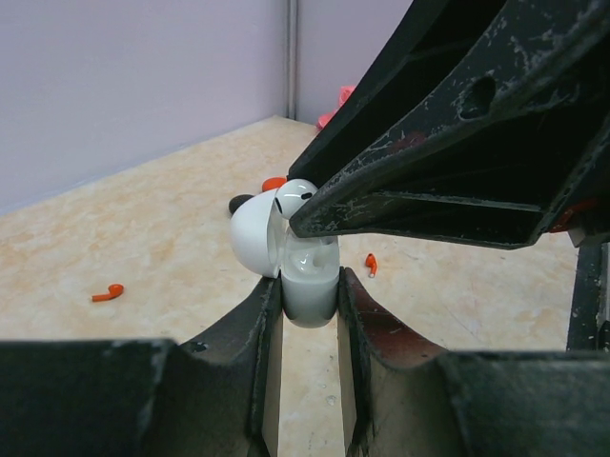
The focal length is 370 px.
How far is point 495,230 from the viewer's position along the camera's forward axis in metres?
0.119

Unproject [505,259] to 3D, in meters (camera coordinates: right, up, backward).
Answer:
(0.260, -0.041, -0.492)

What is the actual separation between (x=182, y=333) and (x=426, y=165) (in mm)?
332

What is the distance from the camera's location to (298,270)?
12.3cm

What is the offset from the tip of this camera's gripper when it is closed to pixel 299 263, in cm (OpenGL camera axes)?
(-0.4, 0.8, 2.4)

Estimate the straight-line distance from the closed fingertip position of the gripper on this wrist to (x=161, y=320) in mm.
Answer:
290

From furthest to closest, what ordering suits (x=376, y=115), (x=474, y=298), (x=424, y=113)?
(x=474, y=298)
(x=376, y=115)
(x=424, y=113)

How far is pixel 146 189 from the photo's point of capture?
614 millimetres

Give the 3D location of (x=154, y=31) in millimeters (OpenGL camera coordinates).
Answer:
(-265, 338, -630)

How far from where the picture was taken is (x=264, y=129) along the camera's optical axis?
875 mm

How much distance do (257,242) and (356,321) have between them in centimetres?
4.5

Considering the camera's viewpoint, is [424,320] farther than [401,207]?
Yes

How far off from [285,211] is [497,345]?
0.336m

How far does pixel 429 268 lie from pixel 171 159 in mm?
521

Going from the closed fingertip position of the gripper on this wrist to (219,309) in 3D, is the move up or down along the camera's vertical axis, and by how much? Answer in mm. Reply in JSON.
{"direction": "down", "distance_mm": 68}

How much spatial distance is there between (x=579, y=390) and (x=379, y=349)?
0.137ft

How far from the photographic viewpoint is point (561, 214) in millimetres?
104

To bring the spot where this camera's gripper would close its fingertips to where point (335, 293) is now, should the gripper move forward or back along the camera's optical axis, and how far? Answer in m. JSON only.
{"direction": "back", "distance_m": 0.024}

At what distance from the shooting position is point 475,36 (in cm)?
9.2

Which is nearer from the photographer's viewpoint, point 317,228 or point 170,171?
point 317,228

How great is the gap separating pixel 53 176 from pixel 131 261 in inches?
10.01

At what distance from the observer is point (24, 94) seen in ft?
1.685

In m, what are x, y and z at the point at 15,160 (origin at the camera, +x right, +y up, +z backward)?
(-0.426, 0.099, -0.533)

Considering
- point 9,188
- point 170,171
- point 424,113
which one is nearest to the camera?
point 424,113

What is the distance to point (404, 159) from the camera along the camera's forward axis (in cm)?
9.3

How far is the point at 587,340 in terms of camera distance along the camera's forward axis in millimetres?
394

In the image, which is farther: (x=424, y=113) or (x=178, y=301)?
(x=178, y=301)
